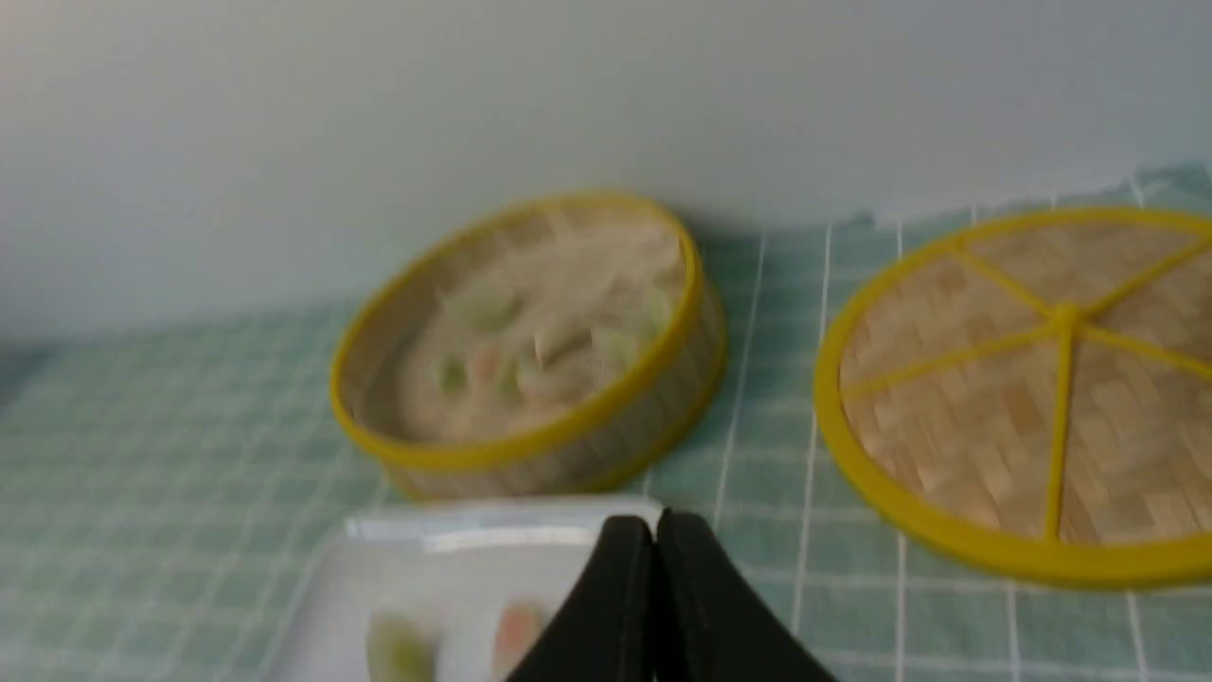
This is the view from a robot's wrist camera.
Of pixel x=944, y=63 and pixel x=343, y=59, pixel x=343, y=59 is higher.
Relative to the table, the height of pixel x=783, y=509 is 0.0 inches.
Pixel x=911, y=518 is 0.6 inches above the table.
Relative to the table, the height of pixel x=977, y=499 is 0.8 inches.
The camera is 14.9 inches above the table.
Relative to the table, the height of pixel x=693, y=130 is 3.5 inches.
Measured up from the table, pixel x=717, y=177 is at 1.9 inches.
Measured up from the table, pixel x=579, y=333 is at 1.3 inches.
